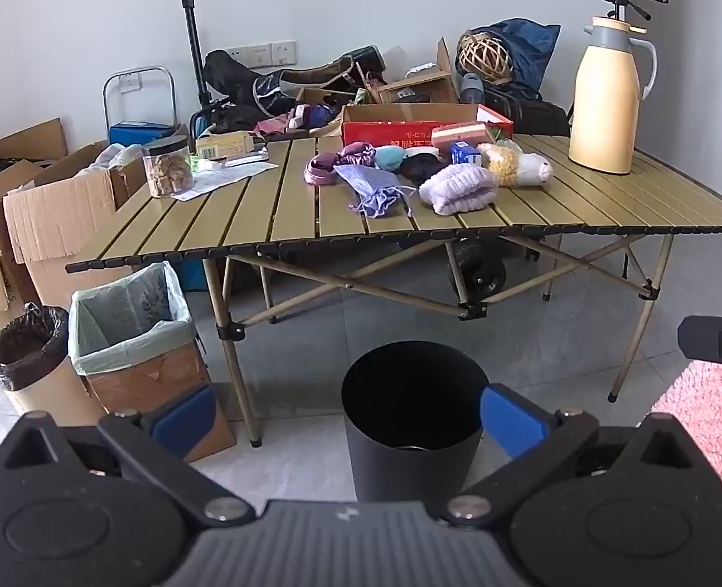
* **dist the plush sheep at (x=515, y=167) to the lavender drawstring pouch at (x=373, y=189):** 24.0 centimeters
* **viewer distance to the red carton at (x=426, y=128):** 73.2 centimeters
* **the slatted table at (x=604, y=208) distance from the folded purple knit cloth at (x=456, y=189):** 26.0 centimeters
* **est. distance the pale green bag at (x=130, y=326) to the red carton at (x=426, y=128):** 71.5 centimeters
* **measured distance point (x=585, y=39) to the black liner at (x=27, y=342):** 214.5 centimeters
